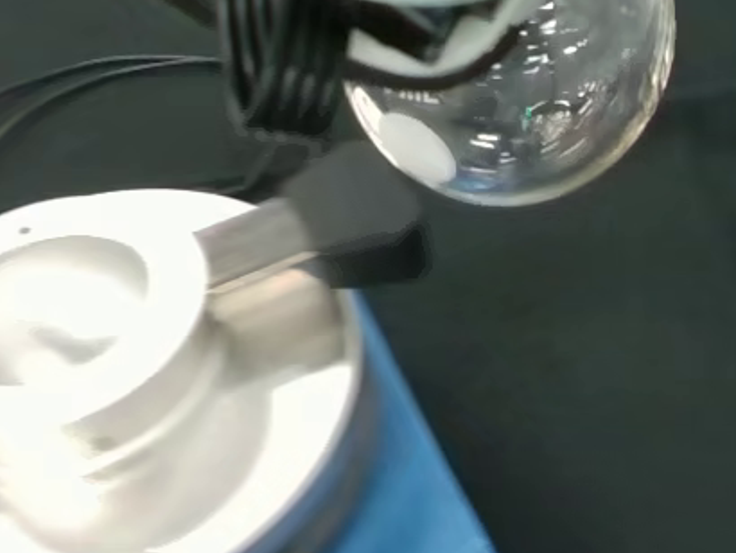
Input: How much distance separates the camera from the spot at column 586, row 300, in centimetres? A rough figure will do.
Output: 41 centimeters
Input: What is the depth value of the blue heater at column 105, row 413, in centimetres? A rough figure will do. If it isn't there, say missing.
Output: 26 centimeters
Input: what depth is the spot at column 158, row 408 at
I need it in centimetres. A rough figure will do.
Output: 27 centimeters
